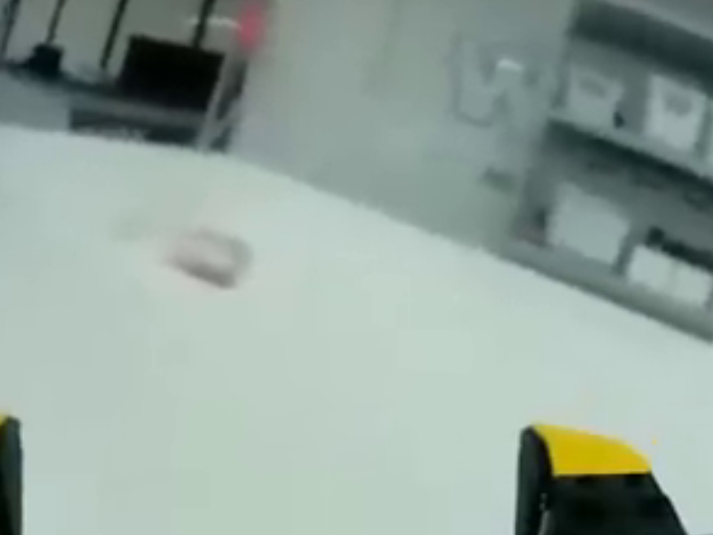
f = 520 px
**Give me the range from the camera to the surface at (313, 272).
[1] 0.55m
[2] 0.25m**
[1]

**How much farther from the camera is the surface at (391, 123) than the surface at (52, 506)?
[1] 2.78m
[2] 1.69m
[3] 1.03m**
[1]

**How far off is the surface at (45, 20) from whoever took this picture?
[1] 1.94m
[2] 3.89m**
[2]

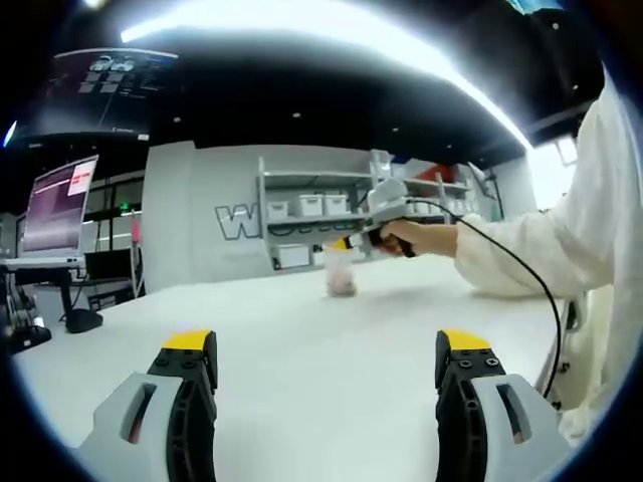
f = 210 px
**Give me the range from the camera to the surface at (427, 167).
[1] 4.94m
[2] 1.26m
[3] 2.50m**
[1]

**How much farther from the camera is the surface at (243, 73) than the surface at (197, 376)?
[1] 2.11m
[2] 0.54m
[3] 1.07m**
[1]

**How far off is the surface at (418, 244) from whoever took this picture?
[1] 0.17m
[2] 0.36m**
[2]

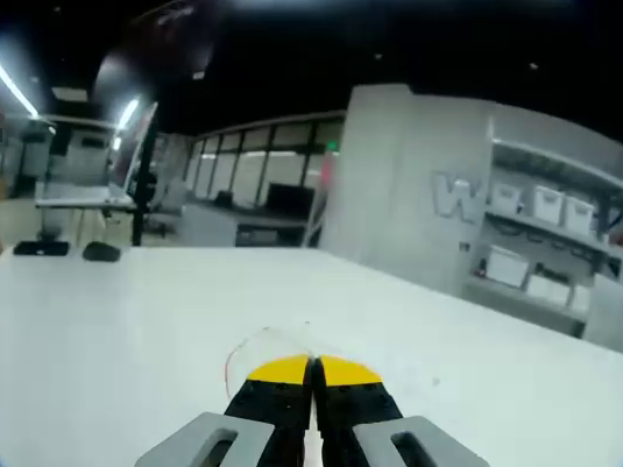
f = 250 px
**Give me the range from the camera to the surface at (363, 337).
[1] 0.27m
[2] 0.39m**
[2]

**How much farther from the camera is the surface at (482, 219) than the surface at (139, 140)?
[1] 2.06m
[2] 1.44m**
[1]

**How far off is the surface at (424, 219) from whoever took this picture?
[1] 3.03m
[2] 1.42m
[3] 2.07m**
[1]

